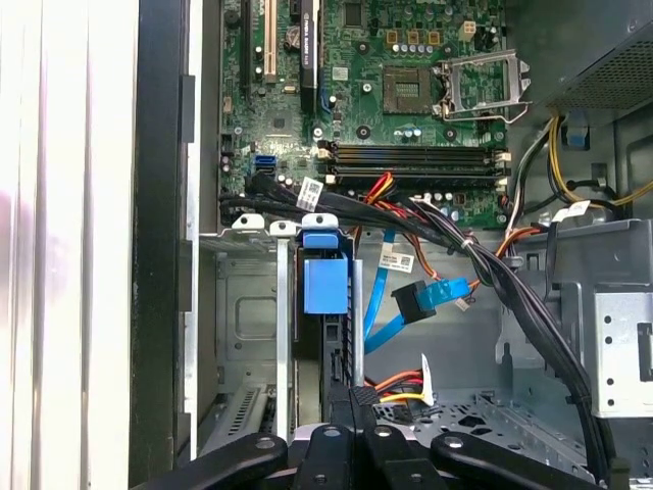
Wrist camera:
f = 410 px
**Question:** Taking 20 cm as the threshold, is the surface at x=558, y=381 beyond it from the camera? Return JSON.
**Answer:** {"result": true}

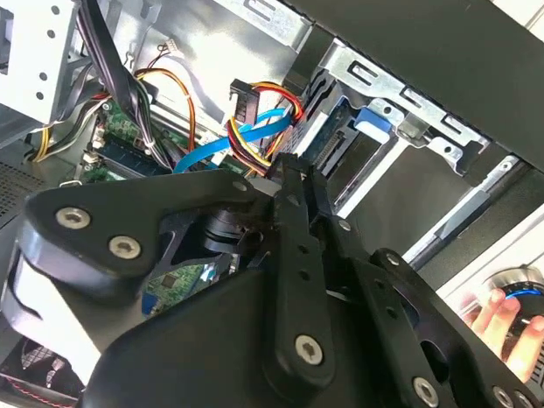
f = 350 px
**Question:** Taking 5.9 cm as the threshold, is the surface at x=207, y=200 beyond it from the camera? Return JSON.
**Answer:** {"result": true}

